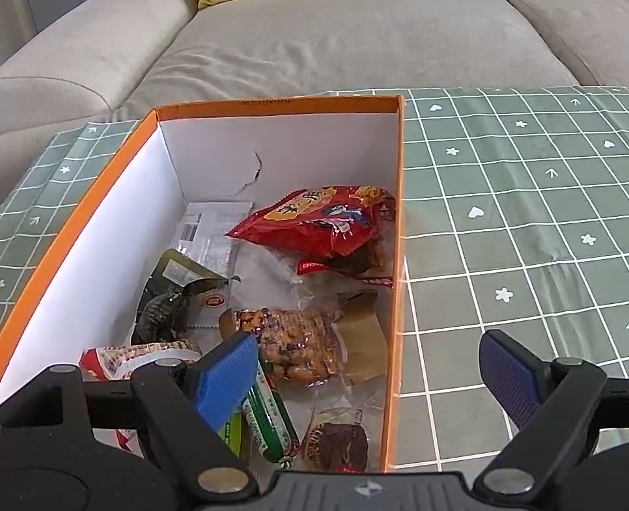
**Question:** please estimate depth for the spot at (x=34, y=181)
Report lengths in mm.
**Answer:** About 557 millimeters

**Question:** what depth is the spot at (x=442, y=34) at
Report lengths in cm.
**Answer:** About 70.7 centimeters

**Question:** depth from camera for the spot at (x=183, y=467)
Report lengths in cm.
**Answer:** About 6.6 centimeters

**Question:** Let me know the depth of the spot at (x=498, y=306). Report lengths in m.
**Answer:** About 0.343 meters

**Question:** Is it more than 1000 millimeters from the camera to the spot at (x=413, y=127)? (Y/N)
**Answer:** N

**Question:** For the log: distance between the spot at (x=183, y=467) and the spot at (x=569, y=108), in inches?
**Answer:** About 24.2 inches

